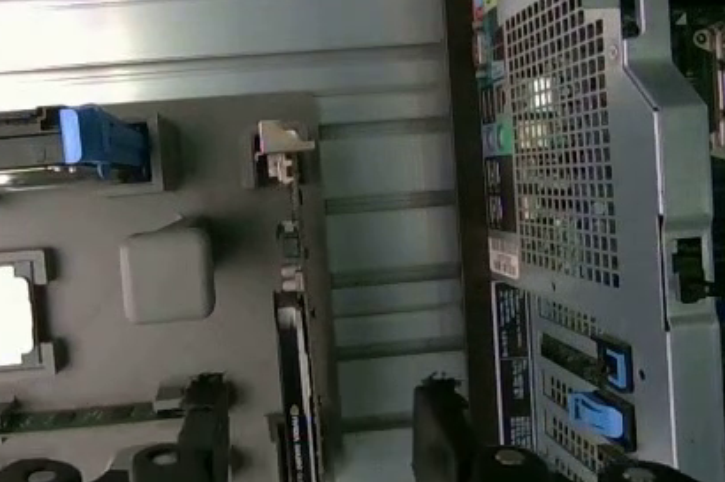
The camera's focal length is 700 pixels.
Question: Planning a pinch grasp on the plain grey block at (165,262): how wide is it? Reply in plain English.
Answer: Maybe 2.9 cm.

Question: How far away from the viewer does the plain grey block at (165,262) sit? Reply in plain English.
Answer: About 22.4 cm.

